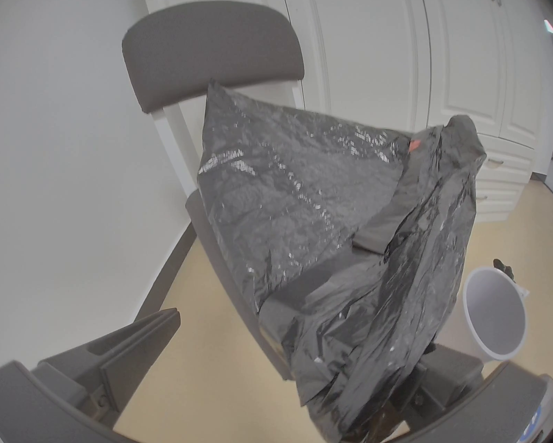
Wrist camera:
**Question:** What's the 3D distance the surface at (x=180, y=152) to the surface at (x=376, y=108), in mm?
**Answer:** Approx. 544mm

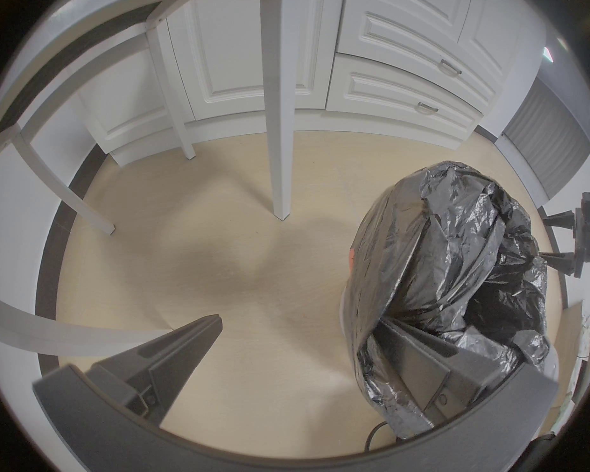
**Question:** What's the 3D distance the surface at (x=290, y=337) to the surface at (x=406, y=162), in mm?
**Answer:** Approx. 632mm

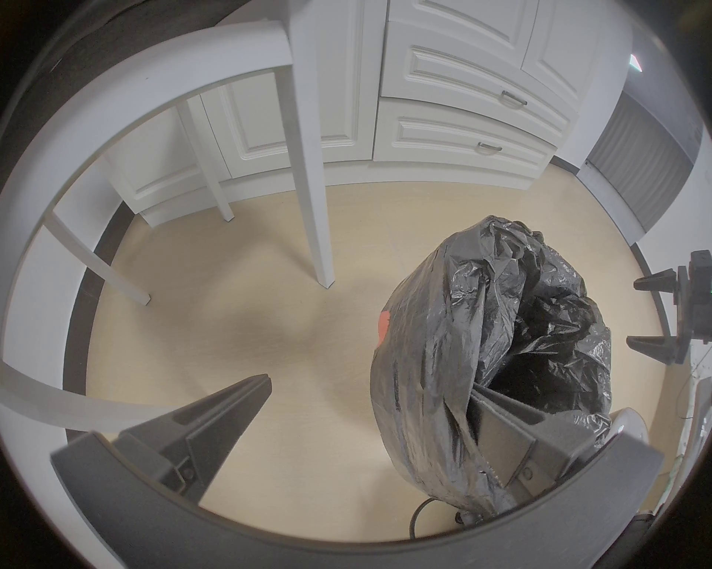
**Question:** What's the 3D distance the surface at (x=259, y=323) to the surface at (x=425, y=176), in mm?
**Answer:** Approx. 659mm

